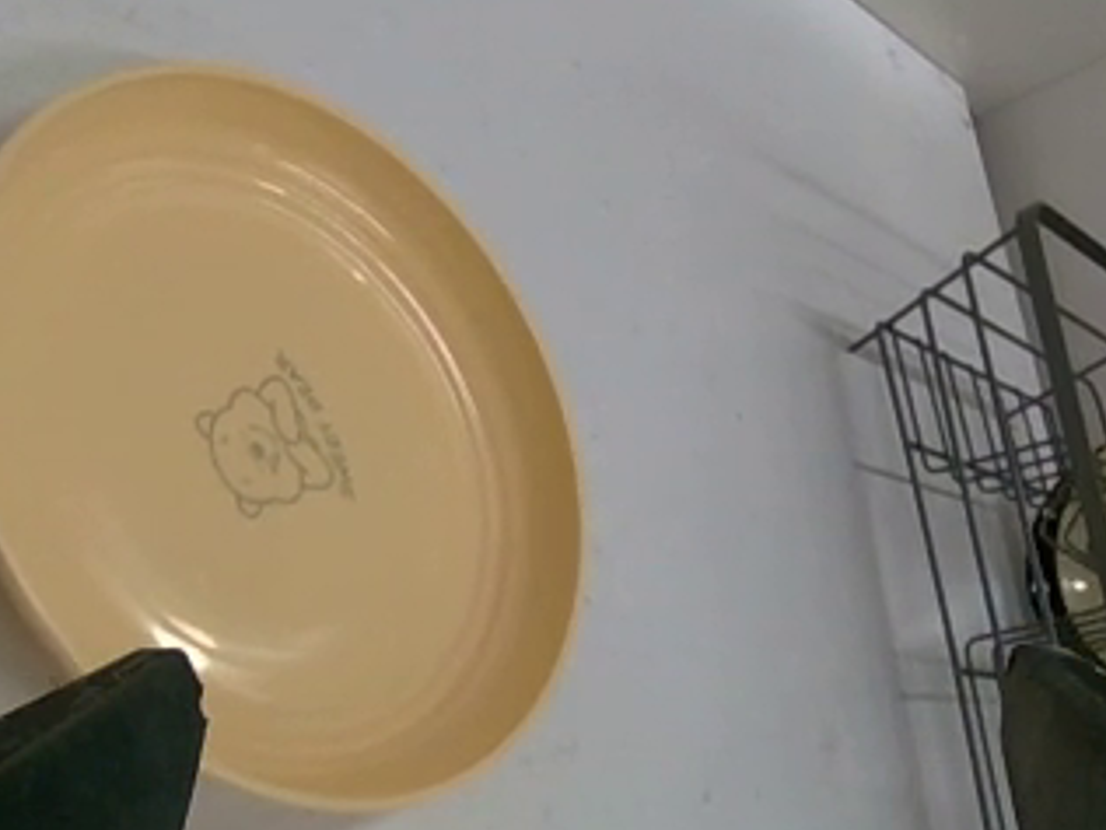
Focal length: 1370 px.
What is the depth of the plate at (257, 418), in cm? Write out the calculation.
Real size ≈ 19.1 cm
Edge pixels: (86, 88), (437, 790)
Apparent size = √((437 − 86)² + (790 − 88)²) = 785 px
Distance = focal length × real size ÷ apparent size = 1370 × 19.1 ÷ 785 = 33.3 cm
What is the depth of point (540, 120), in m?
0.516
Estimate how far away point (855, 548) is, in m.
0.617
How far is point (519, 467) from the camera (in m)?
0.428
